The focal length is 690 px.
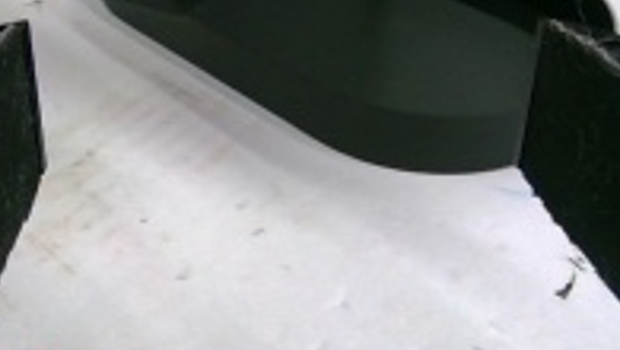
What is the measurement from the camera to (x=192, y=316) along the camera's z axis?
232 mm

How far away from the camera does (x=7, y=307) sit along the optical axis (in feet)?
0.764

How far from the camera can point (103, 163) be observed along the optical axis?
0.931ft

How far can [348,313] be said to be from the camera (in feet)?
0.770

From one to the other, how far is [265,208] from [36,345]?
0.310 feet

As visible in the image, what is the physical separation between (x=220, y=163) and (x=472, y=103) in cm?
11.3

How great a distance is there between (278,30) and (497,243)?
16.4cm

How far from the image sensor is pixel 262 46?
1.132 ft

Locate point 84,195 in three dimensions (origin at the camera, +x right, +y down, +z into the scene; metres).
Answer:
(-0.091, 0.008, 0.271)

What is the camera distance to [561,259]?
0.252 meters

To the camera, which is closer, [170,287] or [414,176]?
[170,287]

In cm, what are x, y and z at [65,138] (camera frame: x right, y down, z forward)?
(-10.9, -1.6, 29.6)

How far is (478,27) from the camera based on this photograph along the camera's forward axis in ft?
1.167

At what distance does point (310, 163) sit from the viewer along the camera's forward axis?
28.4cm

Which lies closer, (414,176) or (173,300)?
(173,300)

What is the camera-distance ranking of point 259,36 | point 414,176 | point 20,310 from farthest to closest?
point 259,36, point 414,176, point 20,310

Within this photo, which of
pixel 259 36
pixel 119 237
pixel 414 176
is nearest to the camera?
pixel 119 237

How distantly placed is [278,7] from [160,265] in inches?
7.13

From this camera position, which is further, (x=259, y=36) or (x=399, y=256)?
(x=259, y=36)

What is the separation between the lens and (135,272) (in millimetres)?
245

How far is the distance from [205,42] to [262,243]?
10.9cm

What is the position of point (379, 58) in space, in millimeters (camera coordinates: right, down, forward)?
(33, -57, 337)
